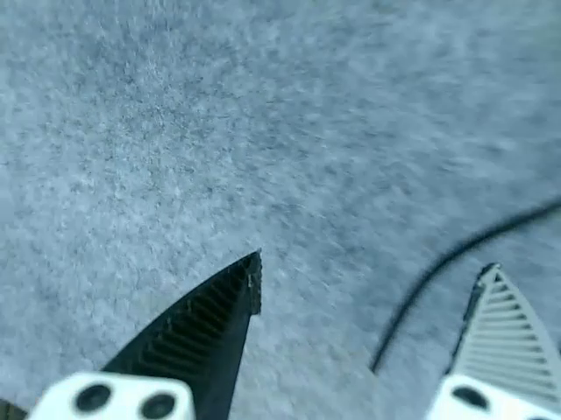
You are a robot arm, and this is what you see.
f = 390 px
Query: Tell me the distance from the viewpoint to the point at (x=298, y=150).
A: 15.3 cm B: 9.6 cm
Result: A
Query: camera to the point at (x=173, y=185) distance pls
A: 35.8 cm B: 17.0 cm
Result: B
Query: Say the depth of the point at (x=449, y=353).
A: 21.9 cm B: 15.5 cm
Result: B
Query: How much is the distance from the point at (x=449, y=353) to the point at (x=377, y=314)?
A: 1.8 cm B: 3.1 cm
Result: B
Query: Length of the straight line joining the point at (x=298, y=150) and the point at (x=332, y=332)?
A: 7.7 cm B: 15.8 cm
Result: A
